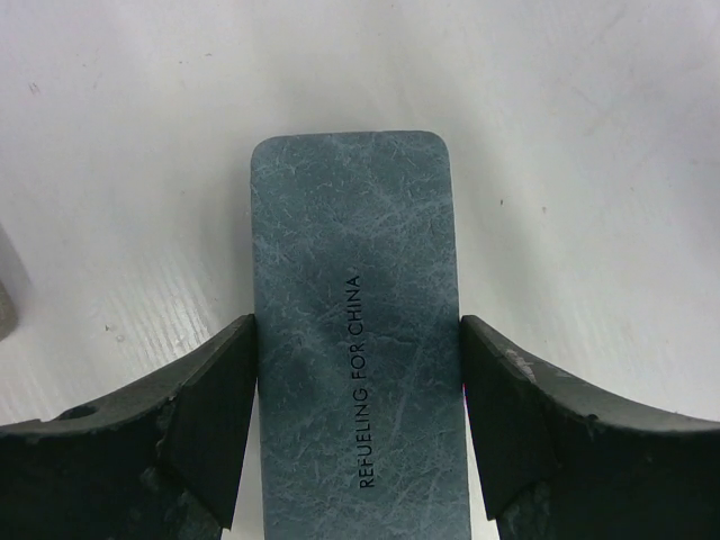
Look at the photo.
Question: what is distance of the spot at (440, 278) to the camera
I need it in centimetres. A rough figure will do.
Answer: 14 centimeters

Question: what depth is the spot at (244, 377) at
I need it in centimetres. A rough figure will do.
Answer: 12 centimeters

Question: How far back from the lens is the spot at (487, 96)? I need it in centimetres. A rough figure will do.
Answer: 18 centimeters

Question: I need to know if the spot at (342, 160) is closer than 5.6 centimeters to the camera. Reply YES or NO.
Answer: NO

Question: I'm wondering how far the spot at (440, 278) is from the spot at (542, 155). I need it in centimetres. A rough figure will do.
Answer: 9 centimeters

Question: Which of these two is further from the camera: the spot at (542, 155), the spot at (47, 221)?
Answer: the spot at (542, 155)

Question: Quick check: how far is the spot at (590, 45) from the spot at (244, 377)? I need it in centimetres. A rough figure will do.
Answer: 19 centimeters

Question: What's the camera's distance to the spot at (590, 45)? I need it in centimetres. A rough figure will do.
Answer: 19 centimeters

